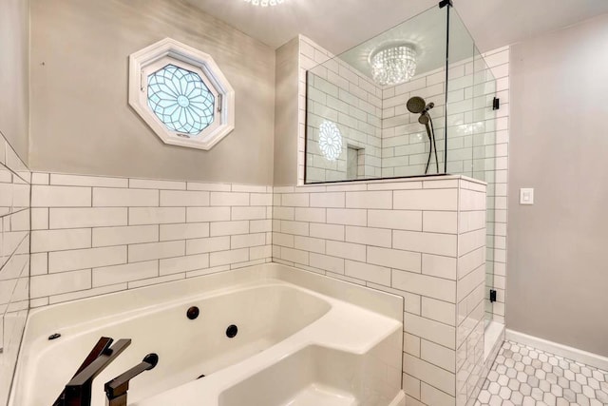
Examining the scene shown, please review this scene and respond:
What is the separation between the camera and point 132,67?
1.39 metres

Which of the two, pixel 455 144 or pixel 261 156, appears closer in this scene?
pixel 455 144

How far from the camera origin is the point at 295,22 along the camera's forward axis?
69.7 inches

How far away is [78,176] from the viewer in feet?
4.12

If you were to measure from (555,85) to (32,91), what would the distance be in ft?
9.77

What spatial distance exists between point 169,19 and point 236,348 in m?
2.05

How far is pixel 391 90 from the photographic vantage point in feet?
7.09

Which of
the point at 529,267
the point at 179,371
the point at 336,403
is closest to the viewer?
the point at 336,403

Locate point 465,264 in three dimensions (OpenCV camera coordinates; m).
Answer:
(0.77, 0.29, 1.23)

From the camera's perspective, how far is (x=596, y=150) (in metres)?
1.61

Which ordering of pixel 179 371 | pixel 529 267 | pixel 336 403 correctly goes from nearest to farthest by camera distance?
pixel 336 403 → pixel 179 371 → pixel 529 267

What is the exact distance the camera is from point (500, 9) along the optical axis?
5.27 feet

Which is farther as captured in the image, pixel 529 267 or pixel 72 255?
pixel 529 267

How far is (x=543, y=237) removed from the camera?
5.85 ft

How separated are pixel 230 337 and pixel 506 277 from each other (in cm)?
201

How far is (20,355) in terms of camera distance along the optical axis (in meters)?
0.98

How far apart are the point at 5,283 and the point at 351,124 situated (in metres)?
2.11

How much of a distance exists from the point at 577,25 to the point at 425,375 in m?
2.36

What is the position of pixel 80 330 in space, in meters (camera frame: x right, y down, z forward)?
(-1.05, 0.60, 1.21)

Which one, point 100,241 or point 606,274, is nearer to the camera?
point 100,241

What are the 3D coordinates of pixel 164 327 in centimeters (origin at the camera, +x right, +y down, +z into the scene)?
(-76, 68, 142)

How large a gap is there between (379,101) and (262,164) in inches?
45.1

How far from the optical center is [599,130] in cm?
160
